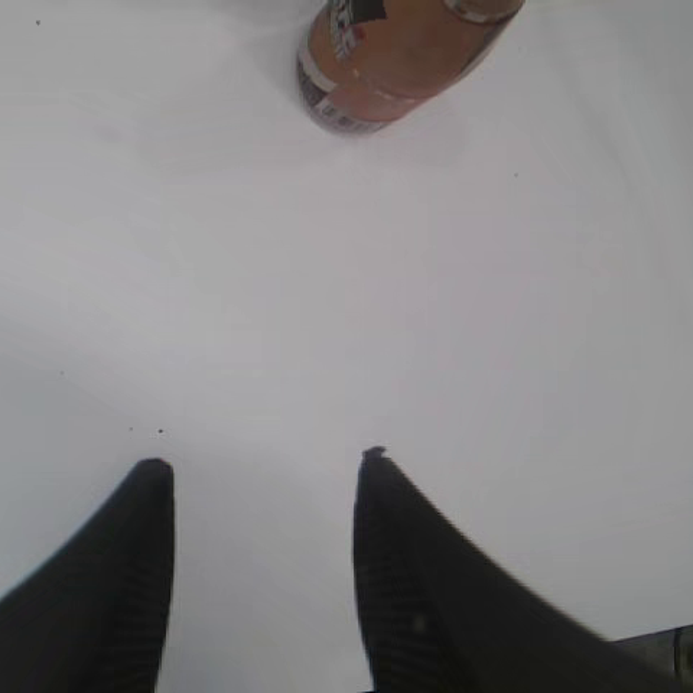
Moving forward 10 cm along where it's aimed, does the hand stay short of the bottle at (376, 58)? yes
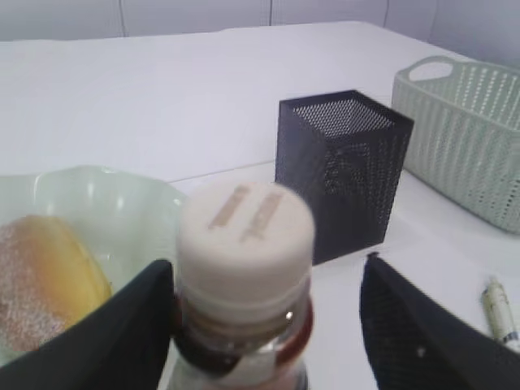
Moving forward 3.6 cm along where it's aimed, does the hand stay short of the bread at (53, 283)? yes
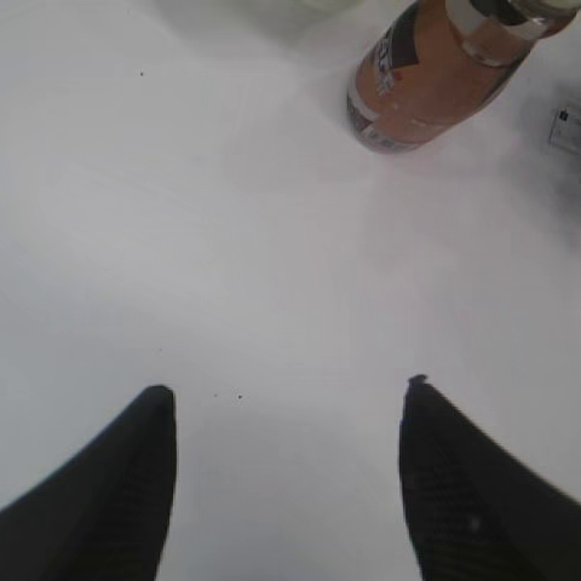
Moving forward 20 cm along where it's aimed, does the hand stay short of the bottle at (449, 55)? no
